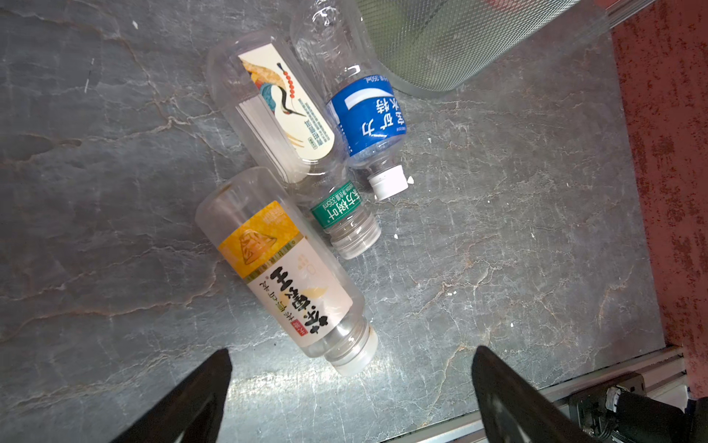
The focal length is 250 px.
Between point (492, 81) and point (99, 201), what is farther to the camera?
point (492, 81)

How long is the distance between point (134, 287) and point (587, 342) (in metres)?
0.561

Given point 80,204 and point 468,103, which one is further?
point 468,103

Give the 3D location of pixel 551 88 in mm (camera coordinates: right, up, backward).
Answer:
(355, 218, -441)

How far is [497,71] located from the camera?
378 mm

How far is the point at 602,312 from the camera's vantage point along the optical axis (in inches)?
15.97

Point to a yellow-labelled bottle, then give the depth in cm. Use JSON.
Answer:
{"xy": [283, 276], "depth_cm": 15.5}

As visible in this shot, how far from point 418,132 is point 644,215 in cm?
61.6

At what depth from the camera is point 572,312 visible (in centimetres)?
37.1

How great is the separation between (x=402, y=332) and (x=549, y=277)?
0.860 ft

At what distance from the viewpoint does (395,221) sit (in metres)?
0.263

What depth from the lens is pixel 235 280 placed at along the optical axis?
7.63 inches

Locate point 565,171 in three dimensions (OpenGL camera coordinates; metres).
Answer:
(0.362, 0.076, -0.420)

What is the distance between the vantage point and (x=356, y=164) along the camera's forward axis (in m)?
0.218

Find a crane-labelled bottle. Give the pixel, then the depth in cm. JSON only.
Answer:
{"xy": [283, 114], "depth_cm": 16.5}

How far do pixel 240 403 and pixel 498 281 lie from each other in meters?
0.303

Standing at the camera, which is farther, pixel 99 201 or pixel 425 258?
pixel 425 258

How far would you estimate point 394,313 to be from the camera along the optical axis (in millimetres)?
247

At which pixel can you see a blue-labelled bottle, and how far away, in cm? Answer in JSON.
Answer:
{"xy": [364, 114], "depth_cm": 19.4}

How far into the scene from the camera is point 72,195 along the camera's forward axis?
0.528ft
